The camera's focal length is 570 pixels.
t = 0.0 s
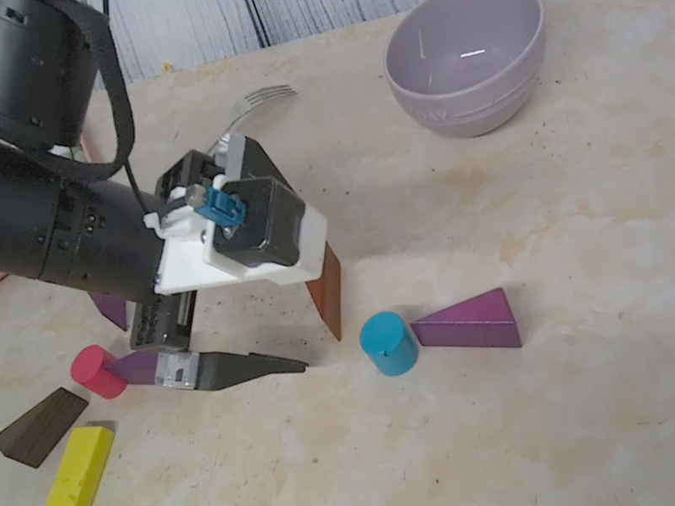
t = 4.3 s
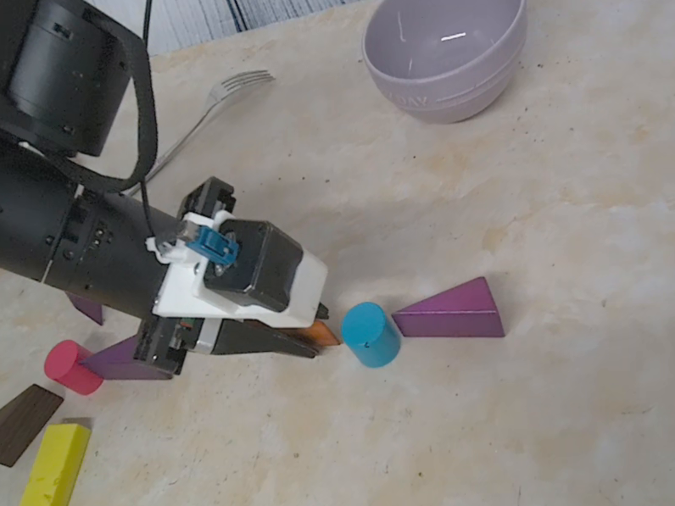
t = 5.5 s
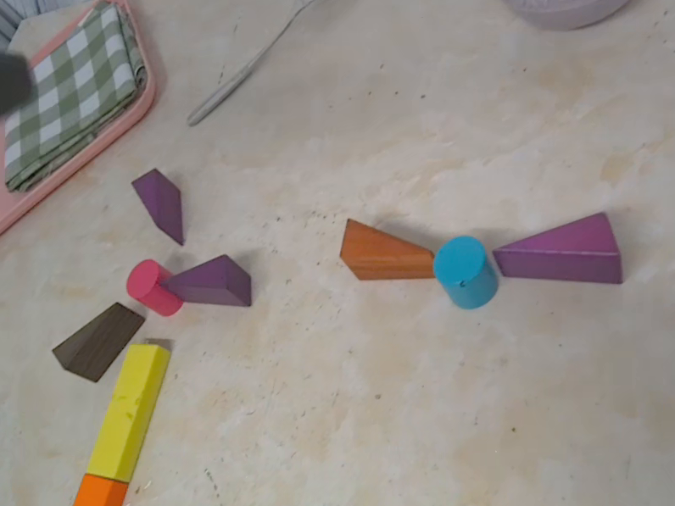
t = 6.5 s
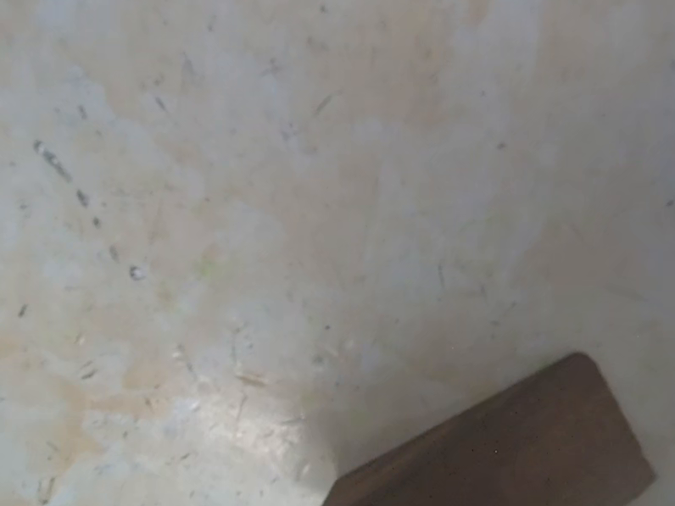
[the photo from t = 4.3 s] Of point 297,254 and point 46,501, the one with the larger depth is point 46,501.
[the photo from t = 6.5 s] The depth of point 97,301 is 13.4 cm.
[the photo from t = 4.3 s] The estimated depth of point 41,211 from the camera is 26.3 cm.
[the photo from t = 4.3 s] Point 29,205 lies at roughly 26.1 cm from the camera.
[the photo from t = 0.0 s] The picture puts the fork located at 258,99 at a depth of 57.1 cm.
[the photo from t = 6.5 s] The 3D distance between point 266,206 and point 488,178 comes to 4.5 cm.
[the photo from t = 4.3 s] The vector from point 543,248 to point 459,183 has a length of 8.0 cm.
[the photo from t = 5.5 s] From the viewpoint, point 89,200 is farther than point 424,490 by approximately 27.5 cm.
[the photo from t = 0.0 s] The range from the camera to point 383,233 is 42.1 cm.
